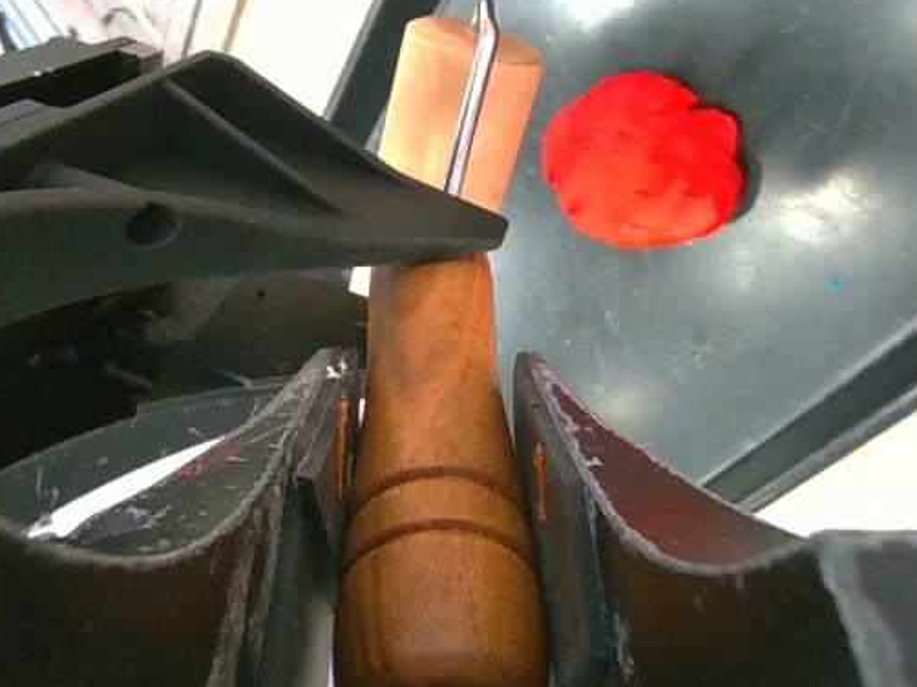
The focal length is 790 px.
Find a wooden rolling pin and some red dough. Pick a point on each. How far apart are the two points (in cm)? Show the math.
Wooden rolling pin: at (439, 616), depth ≈ 8.6 cm
Red dough: at (643, 174), depth ≈ 27.2 cm
Offset in the image plane ≈ 9.4 cm
Depth offset = 27.2 − 8.6 = 18.6 cm
Total distance = √(offset in the image plane² + depth offset²) = √(9.4² + 18.6²) = 20.8 cm
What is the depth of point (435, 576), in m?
0.084
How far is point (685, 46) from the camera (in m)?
0.263
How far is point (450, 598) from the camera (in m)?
0.088
